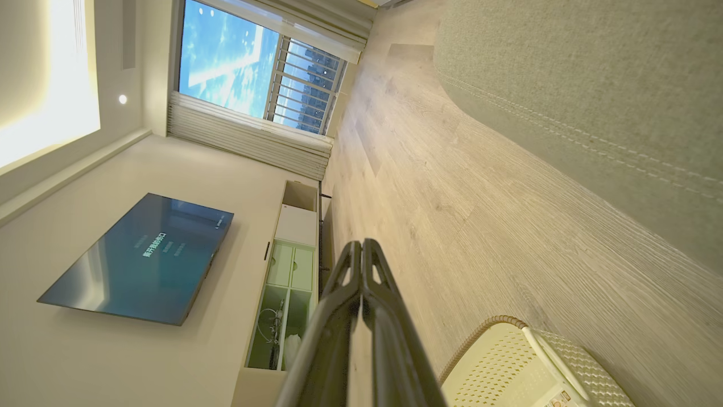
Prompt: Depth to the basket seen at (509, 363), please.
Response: Roughly 0.486 metres.

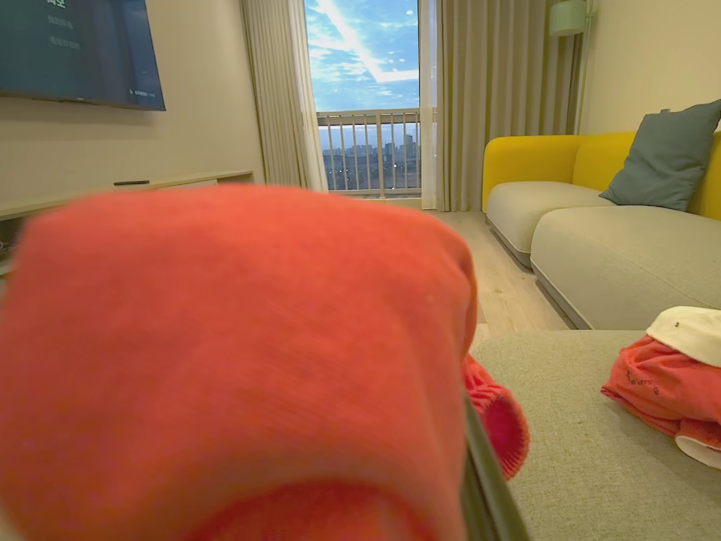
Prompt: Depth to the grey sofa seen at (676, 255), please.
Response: Roughly 0.785 metres.

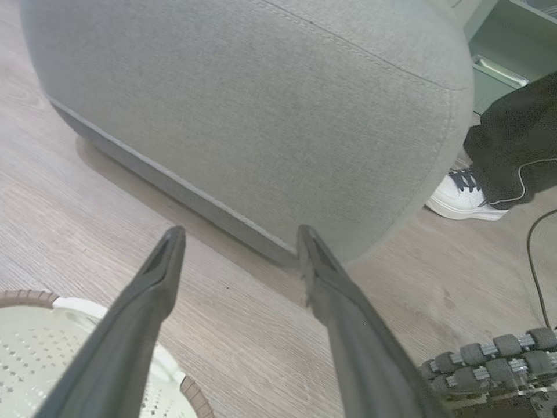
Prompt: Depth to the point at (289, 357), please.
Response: Roughly 0.392 metres.

